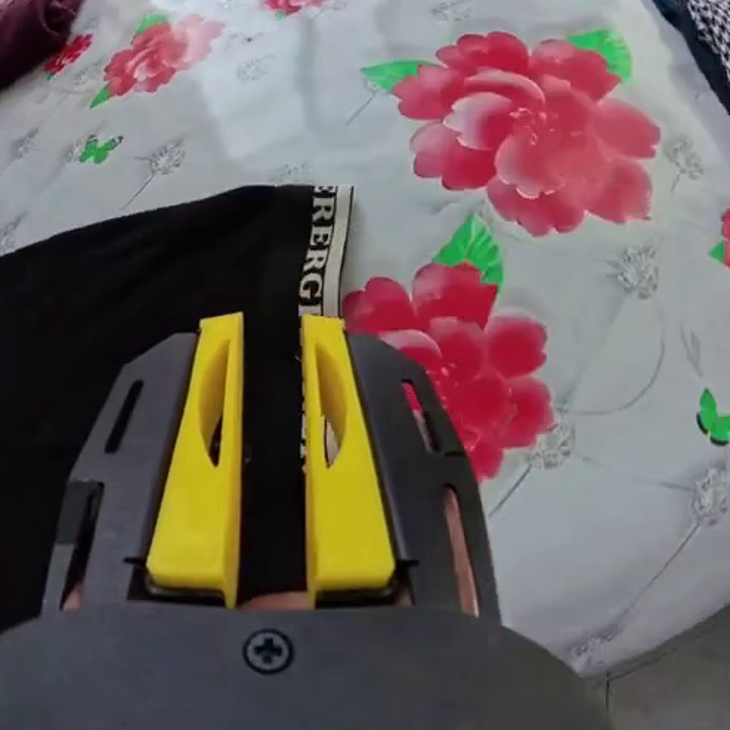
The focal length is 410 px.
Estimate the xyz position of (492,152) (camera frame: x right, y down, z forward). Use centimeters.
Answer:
(10.1, -15.0, 28.1)

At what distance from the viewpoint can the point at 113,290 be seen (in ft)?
0.91

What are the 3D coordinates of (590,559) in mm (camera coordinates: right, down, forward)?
(139, 113, 221)

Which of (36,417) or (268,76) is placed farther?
(268,76)

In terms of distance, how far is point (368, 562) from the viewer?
6.6 cm

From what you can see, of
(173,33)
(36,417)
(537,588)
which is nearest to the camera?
(537,588)

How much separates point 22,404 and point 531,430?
37.8 cm

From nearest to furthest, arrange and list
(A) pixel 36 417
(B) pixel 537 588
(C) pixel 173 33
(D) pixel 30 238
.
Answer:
(B) pixel 537 588 < (A) pixel 36 417 < (D) pixel 30 238 < (C) pixel 173 33

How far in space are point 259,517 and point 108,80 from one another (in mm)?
494

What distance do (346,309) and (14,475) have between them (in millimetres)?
301

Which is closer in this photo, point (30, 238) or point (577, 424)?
point (577, 424)

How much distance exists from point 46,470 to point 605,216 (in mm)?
454

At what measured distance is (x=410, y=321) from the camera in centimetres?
26.1

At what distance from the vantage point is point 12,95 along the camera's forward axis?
0.37 metres

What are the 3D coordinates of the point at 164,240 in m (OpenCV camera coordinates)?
(-0.149, -0.095, 0.278)

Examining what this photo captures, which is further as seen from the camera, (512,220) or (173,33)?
(173,33)

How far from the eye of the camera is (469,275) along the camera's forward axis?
26.4 cm

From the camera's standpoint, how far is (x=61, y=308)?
0.914ft

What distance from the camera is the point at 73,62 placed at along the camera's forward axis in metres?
0.37

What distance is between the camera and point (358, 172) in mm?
286

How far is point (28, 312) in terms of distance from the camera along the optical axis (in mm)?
281

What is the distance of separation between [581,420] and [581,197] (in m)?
0.15

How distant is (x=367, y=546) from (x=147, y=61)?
519mm
